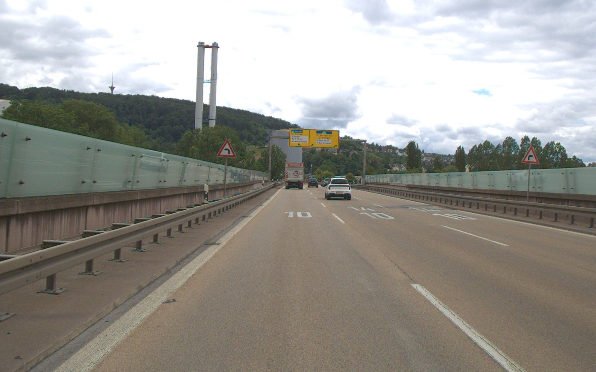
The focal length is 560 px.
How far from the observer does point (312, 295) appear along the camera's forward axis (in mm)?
7680

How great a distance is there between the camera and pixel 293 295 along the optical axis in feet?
25.1

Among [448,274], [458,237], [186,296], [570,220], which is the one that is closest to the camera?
[186,296]

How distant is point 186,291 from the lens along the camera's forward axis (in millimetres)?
7790

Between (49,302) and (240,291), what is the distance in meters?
2.43

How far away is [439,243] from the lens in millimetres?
14283

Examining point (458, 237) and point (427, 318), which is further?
point (458, 237)

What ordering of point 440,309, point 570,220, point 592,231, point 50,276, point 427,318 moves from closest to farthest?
point 50,276 → point 427,318 → point 440,309 → point 592,231 → point 570,220

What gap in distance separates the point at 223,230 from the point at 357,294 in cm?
942

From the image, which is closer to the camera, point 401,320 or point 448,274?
point 401,320

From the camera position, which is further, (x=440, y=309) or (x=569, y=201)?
(x=569, y=201)

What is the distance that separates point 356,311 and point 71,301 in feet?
11.1

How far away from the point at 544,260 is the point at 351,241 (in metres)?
4.72

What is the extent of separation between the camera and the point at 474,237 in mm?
15800

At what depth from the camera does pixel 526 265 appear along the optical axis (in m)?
10.6

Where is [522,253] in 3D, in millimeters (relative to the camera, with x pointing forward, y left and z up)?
(12447, -5002, -1425)

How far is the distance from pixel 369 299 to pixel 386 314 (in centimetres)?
85

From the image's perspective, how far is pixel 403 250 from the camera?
1268cm

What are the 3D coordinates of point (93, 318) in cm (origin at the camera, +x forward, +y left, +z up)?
(603, 217, -134)

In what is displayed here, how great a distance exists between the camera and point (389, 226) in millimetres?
19410

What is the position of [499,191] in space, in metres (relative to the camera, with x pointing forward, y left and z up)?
(30.34, -10.96, -0.28)

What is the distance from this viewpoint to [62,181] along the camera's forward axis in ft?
31.2

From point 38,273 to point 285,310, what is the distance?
2715mm
